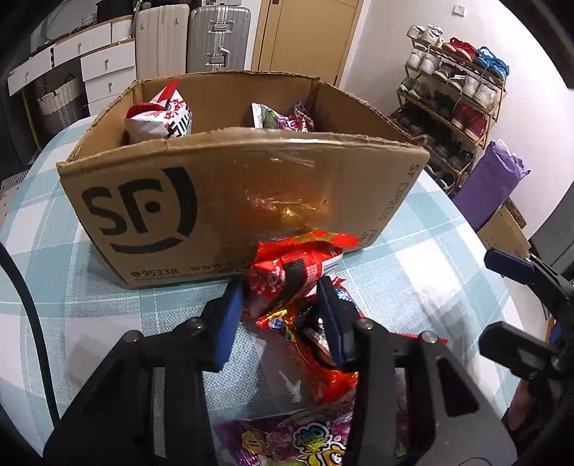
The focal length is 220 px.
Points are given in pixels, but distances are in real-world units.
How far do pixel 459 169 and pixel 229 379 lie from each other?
150.7 centimetres

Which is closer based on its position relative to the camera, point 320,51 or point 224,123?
point 224,123

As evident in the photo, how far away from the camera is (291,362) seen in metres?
0.112

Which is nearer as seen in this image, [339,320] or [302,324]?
[339,320]

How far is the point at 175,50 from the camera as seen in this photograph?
802 mm

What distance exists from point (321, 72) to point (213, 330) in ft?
7.125

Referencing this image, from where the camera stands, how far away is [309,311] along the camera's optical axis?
0.121m

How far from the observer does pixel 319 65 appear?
1.571 metres

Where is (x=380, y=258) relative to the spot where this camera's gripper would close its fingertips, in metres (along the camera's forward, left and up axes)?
(0.040, -0.084, 0.008)

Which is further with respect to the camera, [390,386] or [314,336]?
[314,336]

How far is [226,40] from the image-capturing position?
862mm

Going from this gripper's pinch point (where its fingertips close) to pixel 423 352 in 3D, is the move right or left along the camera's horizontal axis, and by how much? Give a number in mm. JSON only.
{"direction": "right", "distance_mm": 48}

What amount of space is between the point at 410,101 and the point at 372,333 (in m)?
1.608

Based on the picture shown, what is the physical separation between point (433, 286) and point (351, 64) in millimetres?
2434

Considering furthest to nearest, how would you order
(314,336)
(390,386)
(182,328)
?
(314,336), (182,328), (390,386)

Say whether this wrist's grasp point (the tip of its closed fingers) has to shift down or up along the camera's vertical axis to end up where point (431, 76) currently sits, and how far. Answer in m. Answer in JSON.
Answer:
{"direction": "up", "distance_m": 0.966}

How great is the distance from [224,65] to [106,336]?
1.355 meters

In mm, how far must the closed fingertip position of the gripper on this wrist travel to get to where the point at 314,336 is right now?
38

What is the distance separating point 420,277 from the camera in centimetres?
16.5

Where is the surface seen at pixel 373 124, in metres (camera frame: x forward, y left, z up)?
(0.132, -0.064, 0.070)

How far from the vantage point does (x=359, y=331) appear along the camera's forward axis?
2.75 inches

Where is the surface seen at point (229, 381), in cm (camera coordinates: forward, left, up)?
(9.8, 2.9, -8.6)

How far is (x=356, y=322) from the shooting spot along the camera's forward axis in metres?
0.075

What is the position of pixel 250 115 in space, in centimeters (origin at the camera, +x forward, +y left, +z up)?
(18.8, 2.8, 10.4)

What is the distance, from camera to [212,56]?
3.012 ft

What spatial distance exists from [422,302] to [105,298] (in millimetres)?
241

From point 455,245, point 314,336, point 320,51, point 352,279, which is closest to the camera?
point 314,336
